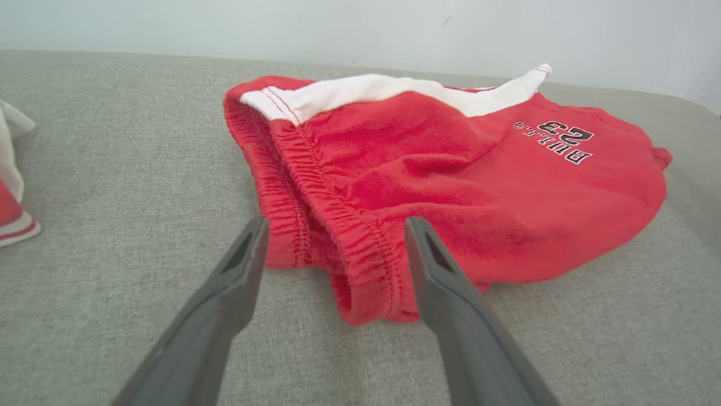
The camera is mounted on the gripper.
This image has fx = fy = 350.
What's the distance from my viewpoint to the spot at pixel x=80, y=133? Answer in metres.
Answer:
0.169 m.
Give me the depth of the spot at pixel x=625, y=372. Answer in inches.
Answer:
6.2 in.
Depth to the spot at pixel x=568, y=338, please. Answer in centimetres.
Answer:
16.0 cm.
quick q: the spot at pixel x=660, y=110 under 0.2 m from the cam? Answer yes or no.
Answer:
No.
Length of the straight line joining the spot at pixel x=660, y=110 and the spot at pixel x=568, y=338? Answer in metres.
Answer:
0.405 m.
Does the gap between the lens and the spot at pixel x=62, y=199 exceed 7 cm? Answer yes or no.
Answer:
Yes.
